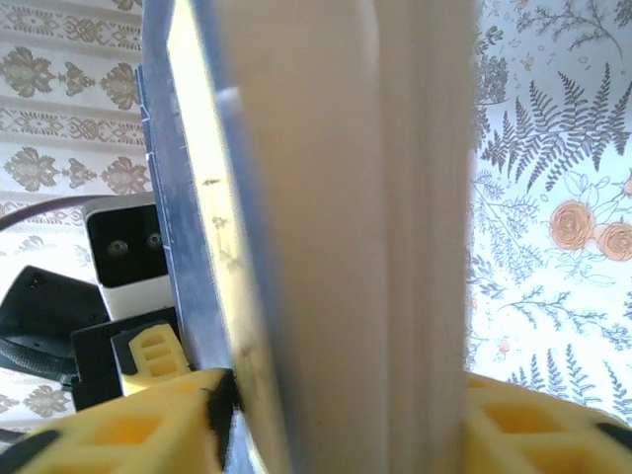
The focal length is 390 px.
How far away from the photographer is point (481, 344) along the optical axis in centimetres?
39.6

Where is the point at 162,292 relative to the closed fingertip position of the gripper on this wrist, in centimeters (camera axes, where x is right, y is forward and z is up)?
(-8.7, 11.8, 0.5)

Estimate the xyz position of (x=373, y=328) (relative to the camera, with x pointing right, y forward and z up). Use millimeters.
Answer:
(9, 60, -14)

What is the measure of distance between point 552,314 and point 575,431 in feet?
0.969

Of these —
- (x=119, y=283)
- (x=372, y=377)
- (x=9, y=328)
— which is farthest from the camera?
(x=9, y=328)

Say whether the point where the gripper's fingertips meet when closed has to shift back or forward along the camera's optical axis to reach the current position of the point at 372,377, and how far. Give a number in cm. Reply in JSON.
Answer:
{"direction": "back", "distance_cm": 3.1}

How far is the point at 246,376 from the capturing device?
0.079 metres

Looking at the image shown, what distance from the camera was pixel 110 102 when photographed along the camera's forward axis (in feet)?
1.934

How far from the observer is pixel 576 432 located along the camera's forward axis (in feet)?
0.198

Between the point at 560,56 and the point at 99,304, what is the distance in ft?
1.335

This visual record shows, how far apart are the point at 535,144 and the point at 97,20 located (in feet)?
1.993

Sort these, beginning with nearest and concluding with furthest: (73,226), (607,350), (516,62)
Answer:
1. (607,350)
2. (516,62)
3. (73,226)

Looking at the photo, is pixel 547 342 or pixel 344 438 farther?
pixel 547 342

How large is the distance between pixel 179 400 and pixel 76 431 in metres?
0.017

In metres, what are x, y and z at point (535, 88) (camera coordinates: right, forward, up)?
(0.195, 0.343, 0.133)

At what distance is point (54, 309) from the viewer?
0.243 metres

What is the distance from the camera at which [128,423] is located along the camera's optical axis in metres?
0.070

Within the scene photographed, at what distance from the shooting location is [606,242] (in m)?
0.272

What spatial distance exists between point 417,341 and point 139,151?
0.652 meters

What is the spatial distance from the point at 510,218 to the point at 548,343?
0.385 ft

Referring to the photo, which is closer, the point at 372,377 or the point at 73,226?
the point at 372,377

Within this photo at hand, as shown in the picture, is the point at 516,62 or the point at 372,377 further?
the point at 516,62

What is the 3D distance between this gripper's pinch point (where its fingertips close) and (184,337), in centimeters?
10.0

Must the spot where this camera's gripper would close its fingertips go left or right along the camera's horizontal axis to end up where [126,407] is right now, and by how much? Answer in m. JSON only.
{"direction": "left", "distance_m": 0.037}

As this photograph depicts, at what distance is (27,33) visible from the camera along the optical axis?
0.542 m

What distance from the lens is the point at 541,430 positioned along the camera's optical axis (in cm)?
6.6

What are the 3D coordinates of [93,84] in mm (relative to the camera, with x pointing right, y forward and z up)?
(-342, 578, 231)
